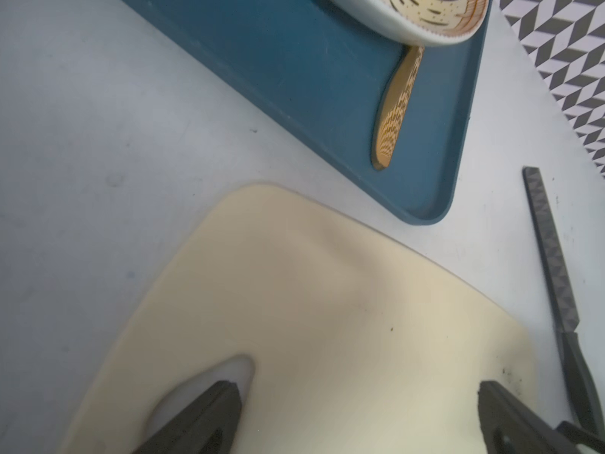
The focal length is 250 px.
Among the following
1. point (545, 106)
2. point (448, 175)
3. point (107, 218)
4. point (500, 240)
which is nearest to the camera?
point (107, 218)

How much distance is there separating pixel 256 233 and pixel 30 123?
0.08m

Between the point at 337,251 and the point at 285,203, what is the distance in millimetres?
36

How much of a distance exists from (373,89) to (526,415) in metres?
0.17

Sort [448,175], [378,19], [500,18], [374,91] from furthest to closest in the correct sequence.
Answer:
[500,18]
[448,175]
[374,91]
[378,19]

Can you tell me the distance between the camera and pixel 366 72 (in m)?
0.16

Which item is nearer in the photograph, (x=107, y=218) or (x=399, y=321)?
(x=107, y=218)

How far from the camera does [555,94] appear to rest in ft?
1.16

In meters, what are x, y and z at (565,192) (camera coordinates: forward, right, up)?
(0.342, 0.398, 0.050)

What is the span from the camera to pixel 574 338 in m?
0.24

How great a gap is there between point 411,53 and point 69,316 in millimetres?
216

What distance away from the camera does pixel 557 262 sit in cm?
25.6

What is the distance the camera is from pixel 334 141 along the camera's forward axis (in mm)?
143

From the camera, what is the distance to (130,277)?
0.09 meters

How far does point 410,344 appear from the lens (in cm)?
14.5

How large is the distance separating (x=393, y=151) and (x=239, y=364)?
0.14m

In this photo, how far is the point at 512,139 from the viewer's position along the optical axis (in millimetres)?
277

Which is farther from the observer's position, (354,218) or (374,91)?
(374,91)

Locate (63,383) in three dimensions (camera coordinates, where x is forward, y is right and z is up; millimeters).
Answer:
(83, -70, -43)

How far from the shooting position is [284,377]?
110 mm

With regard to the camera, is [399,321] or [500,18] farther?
[500,18]

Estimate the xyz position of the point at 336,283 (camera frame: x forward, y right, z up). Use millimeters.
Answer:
(129, 18, -27)

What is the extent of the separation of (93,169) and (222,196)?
0.04 metres
